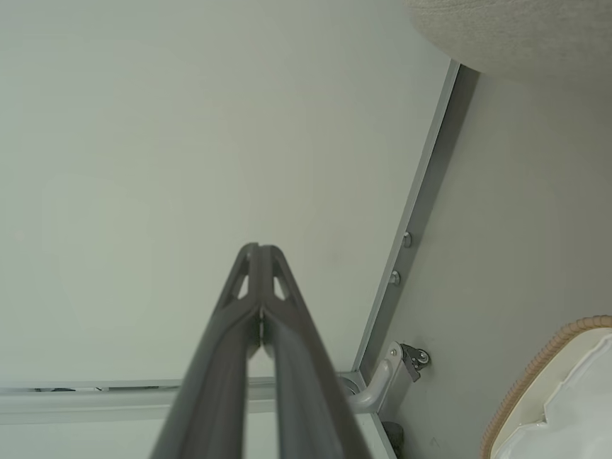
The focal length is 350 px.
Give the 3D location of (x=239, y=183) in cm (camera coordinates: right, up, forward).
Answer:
(-12.6, 8.6, 64.4)

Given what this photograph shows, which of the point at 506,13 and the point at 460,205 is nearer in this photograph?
the point at 506,13

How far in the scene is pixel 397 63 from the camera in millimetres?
609

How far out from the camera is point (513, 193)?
0.609 meters

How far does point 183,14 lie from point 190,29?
0.88 inches

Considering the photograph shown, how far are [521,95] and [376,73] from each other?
227 mm

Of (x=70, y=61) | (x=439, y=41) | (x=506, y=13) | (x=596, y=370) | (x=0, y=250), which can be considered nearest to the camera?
(x=506, y=13)

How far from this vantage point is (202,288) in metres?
0.736

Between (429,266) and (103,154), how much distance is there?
699mm

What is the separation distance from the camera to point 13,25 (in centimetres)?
43.1

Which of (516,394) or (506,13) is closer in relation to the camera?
(506,13)

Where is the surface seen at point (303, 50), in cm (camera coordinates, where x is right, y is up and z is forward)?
(-0.4, 28.9, 56.3)

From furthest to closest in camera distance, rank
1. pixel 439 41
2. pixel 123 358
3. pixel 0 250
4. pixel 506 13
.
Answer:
pixel 123 358 > pixel 0 250 > pixel 439 41 > pixel 506 13

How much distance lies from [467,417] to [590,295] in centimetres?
33.4

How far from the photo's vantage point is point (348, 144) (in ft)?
2.168

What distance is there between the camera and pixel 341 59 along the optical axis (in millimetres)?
584

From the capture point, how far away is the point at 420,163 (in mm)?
715

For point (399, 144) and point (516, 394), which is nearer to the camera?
point (516, 394)

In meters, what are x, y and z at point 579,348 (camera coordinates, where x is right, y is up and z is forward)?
(0.259, -0.113, 0.368)

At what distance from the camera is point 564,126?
53.2 centimetres

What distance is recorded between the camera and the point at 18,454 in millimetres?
592

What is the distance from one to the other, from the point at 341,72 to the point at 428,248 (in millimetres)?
430

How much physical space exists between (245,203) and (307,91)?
0.232 meters
